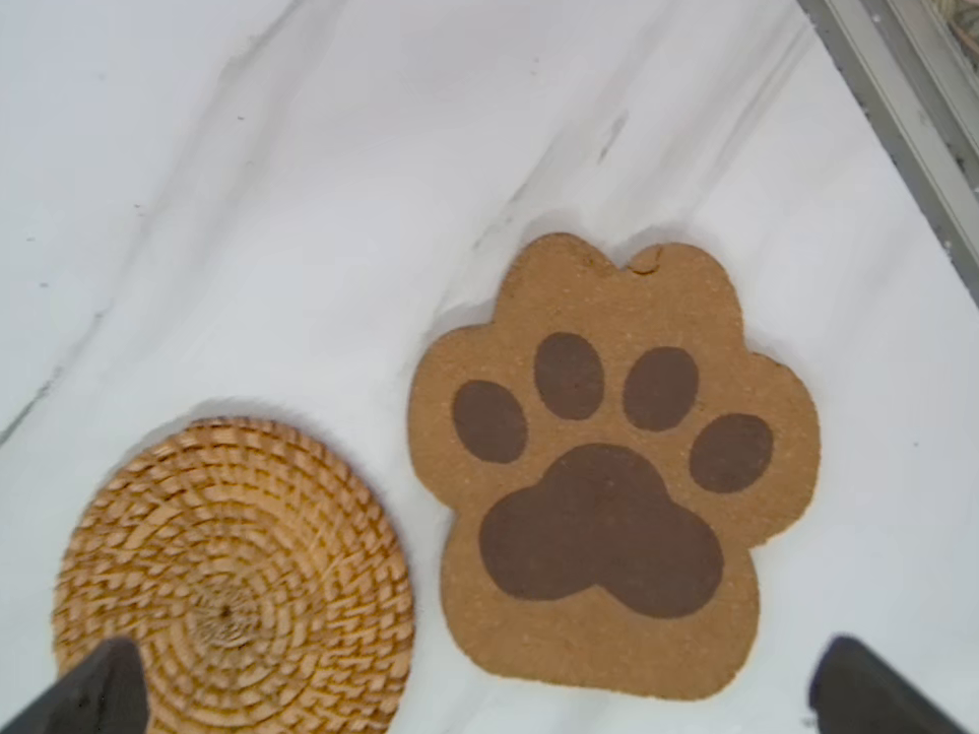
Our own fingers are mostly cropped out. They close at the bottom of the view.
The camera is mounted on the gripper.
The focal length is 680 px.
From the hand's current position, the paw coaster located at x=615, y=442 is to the right.
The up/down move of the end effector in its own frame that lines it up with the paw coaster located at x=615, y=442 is 38 mm down.
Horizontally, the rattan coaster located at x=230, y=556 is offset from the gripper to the left.
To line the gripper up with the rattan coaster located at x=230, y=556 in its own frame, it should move 70 mm to the left and 70 mm down.
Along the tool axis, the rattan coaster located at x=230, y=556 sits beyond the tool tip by 86 mm.
